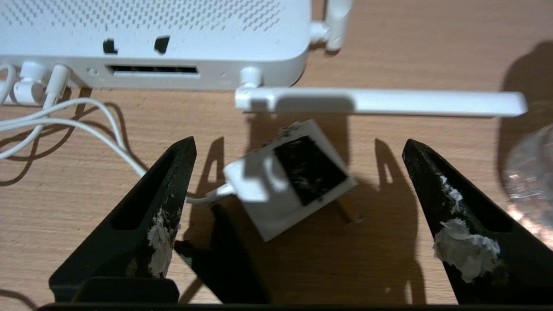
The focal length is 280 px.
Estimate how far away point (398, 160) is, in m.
0.17
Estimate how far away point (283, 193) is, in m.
0.14
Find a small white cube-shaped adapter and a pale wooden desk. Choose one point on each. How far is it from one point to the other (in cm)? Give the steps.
Small white cube-shaped adapter: at (290, 184), depth ≈ 13.9 cm
Pale wooden desk: at (65, 203), depth ≈ 16.1 cm
Gap in the image plane ≈ 13.0 cm
Depth gap = 16.1 - 13.9 = 2.2 cm
Distance = √(gap in the image plane² + depth gap²) = √(13.0² + 2.2²) = 13.2 cm
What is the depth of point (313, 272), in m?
0.15
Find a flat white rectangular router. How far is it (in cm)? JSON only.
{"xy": [150, 39], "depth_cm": 15.4}
